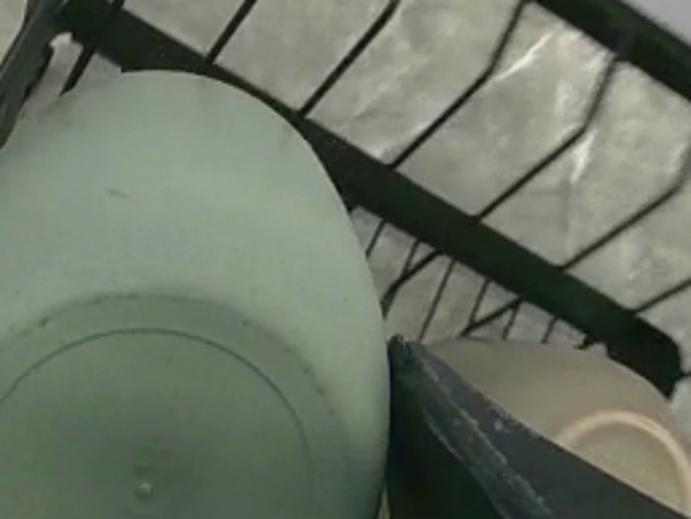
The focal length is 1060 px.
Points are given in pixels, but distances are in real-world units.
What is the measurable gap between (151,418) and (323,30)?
0.375 meters

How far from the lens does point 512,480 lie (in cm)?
9.6

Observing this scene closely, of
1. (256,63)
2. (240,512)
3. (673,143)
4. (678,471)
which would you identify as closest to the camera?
(240,512)

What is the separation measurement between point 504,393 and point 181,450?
0.362 ft

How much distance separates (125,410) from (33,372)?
1.0cm

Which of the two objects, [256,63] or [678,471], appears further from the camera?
[256,63]

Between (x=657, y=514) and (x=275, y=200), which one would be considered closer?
(x=657, y=514)

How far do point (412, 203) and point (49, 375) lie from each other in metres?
0.326

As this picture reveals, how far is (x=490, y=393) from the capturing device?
212 mm

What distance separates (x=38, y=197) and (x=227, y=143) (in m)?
0.024

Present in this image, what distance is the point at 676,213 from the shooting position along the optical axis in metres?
0.526

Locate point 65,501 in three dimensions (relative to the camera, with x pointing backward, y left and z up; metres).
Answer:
(-0.110, 0.030, -0.026)

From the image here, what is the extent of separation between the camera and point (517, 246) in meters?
0.444

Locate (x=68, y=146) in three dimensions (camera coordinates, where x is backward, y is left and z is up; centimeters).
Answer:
(-12.4, 3.4, 1.4)

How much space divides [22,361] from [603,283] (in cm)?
42.9

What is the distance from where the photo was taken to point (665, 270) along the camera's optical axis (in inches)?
20.50

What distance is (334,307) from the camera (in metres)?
0.120

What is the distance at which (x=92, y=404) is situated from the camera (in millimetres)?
108

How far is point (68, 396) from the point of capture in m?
0.108

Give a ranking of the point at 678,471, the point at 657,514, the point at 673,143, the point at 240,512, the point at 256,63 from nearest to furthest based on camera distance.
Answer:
the point at 657,514
the point at 240,512
the point at 678,471
the point at 256,63
the point at 673,143

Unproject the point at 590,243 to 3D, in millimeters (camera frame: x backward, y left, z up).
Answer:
(-507, -112, 8)

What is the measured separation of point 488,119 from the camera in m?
0.492
